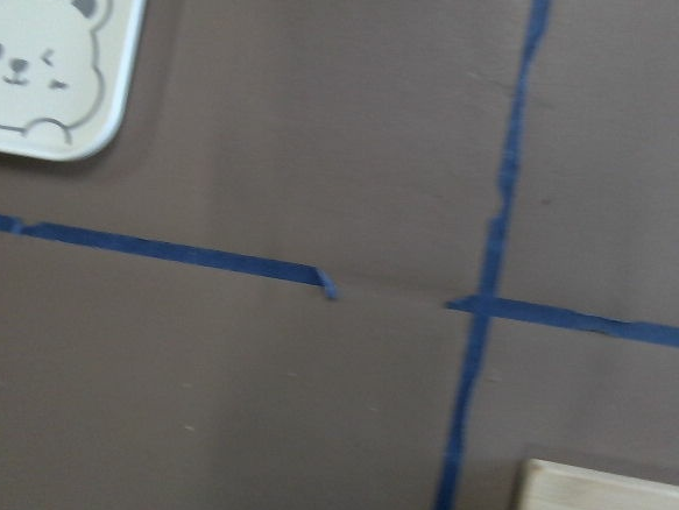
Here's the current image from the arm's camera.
Question: what depth is pixel (375, 196) at
No need to be exact.
Answer: About 291 mm.

Question: Estimate the distance that separates pixel (446, 83) and pixel (354, 35). No need to be exact.
Answer: About 57 mm.

Question: Pixel (56, 362) to pixel (129, 28), how far? No need to be exact.
Answer: About 197 mm.

Question: depth from camera for pixel (499, 79)
No need to be exact.
Answer: About 285 mm.

Question: Can you tell how far pixel (129, 28) is from the camera? No need to be exact.
Answer: About 310 mm.

Question: Can you tell how far pixel (354, 35) is from the camera? No need to be exact.
Answer: About 297 mm.

Question: what is distance of pixel (56, 362) to the camera
No need to be exact.
Answer: About 311 mm.

